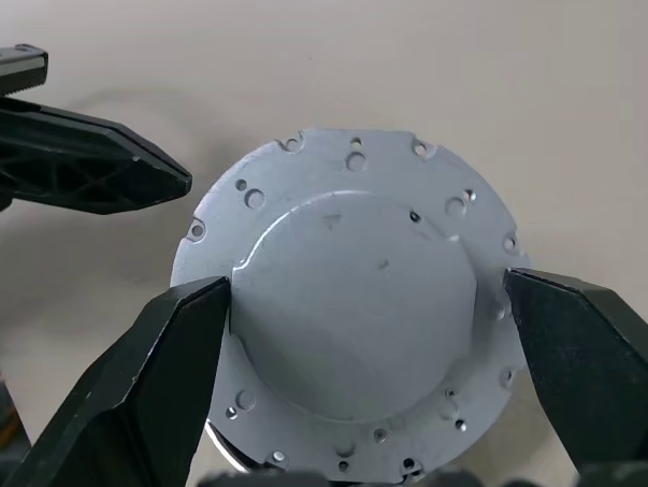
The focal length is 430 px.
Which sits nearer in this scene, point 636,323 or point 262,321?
point 636,323

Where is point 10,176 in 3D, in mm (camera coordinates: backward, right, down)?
(-133, -101, -21)

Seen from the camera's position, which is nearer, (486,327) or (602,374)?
(602,374)

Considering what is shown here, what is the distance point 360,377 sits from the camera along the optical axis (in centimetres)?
9.4

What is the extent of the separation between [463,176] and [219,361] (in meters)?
0.071

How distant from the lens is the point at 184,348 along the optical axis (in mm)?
72

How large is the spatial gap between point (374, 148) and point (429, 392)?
0.187 feet

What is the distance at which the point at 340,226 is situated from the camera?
0.311 feet

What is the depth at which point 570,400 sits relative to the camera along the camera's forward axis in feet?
0.248

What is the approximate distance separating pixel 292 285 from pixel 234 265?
1.5 cm

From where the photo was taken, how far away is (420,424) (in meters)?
0.095

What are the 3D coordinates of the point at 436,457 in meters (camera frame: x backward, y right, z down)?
(-0.095, 0.025, 0.048)

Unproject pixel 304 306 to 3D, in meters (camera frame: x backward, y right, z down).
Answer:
(-0.094, -0.004, 0.014)

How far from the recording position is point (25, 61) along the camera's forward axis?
152mm

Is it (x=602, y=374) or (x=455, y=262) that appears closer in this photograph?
(x=602, y=374)

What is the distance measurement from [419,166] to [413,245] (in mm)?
20

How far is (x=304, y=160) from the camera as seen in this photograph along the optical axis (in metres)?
0.100

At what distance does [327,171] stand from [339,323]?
0.035 m

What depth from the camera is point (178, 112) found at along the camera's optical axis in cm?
25.4

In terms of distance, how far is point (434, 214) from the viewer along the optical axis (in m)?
0.098

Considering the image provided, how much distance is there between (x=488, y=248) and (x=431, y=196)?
0.018 m
